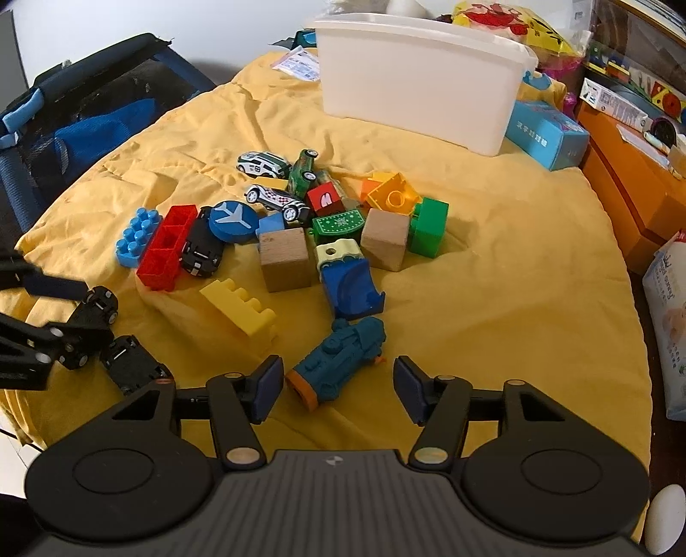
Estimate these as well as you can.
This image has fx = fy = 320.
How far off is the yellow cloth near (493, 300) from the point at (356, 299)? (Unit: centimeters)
9.4 cm
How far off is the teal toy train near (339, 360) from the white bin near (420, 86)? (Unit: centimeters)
31.1 cm
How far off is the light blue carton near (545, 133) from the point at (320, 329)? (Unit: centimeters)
37.4 cm
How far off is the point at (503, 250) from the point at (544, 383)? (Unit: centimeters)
11.1 cm
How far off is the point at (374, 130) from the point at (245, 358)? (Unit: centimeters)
30.4 cm
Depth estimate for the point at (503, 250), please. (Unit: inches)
9.0 in
